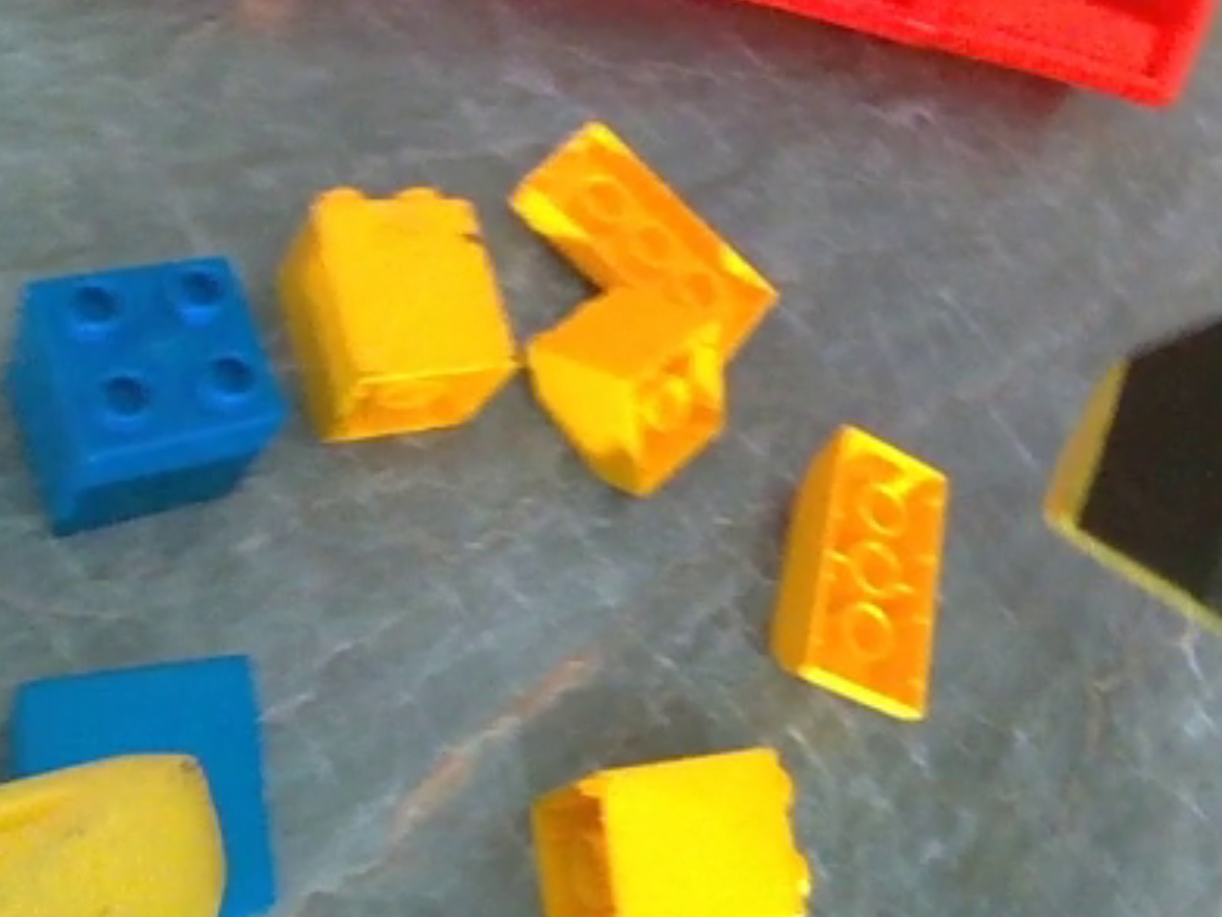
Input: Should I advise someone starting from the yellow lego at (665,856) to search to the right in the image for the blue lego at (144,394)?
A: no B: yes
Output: A
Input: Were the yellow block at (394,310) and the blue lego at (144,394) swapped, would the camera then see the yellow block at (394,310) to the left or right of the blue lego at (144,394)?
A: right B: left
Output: B
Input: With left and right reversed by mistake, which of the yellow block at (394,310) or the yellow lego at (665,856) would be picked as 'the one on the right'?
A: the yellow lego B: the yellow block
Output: B
